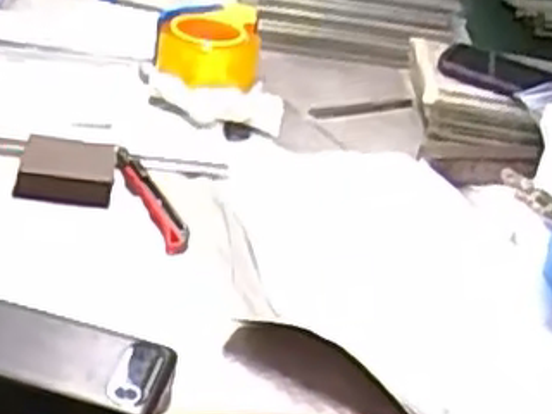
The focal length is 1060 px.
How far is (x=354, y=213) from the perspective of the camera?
3.238 ft

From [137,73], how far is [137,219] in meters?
0.254

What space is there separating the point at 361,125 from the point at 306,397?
50.6 cm

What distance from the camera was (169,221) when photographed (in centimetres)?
83.5

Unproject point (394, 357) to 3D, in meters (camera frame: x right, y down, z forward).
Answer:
(0.109, 0.140, 0.995)

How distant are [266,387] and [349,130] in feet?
1.608

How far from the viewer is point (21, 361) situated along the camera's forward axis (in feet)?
1.850

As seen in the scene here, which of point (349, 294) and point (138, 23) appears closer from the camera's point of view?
point (349, 294)

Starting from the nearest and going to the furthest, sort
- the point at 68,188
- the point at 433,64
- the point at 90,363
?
the point at 90,363, the point at 68,188, the point at 433,64

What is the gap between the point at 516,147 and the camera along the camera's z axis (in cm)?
106.9

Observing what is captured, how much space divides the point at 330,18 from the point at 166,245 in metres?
0.498

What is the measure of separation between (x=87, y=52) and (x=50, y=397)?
1.935ft

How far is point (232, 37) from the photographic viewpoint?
3.521 ft

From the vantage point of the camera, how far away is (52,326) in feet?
1.953

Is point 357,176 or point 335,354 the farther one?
point 357,176

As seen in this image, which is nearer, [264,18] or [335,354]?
[335,354]

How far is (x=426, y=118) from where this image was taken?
3.516 feet

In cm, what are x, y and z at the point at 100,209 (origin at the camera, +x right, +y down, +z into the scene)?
(-13.9, 0.2, 83.1)

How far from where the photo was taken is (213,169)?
3.013 feet

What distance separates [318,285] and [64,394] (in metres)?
0.475

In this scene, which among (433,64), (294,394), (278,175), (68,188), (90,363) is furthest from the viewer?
(433,64)

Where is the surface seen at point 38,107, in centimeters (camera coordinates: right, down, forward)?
(-21.7, -9.1, 95.6)

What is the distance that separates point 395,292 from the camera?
998mm
